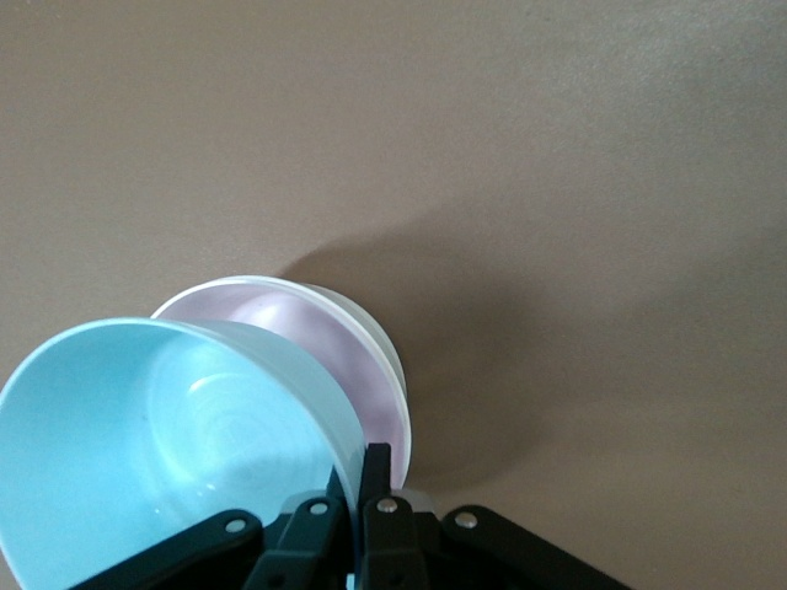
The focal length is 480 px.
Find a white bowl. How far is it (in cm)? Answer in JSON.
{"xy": [376, 328], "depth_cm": 20.9}
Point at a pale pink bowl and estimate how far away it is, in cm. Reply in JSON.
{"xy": [331, 339], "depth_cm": 21.3}
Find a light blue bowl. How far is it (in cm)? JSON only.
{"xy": [161, 430], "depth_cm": 18.4}
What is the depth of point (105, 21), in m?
0.214
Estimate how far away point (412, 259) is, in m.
0.204
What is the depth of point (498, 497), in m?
0.211
